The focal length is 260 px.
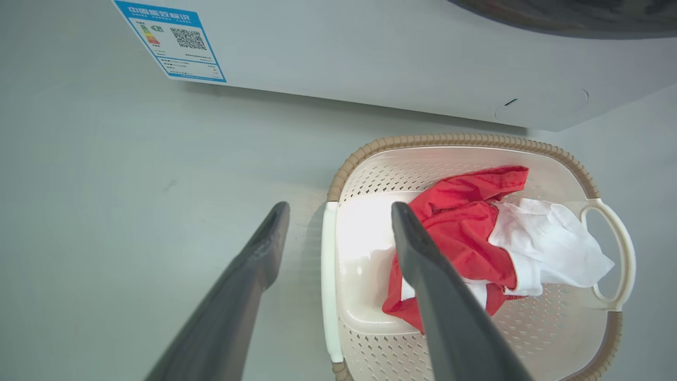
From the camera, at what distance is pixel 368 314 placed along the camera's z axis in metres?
0.291

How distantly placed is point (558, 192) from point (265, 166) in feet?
1.128

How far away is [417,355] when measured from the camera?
0.263 metres

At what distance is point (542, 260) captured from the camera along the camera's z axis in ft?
0.815

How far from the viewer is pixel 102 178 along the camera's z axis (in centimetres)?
29.7

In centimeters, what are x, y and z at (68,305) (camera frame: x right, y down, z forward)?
(-30.1, 11.4, 26.8)

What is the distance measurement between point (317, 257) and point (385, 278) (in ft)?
0.282

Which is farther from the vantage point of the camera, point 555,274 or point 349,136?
point 349,136

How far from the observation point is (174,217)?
303 millimetres

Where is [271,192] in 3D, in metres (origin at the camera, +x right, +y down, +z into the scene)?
(-0.088, -0.013, 0.330)

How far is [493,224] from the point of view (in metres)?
0.277

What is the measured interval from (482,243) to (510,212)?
5.5 centimetres

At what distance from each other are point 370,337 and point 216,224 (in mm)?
220

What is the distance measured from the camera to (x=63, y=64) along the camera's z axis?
0.300 meters

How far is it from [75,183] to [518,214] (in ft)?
1.654

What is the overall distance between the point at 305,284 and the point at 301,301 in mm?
21

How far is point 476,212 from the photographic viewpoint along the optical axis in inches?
10.98

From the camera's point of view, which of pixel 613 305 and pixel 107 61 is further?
pixel 107 61

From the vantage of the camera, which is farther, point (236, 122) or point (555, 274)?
point (236, 122)

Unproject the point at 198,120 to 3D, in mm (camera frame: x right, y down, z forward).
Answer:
(-184, -107, 330)

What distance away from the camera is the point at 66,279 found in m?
0.272
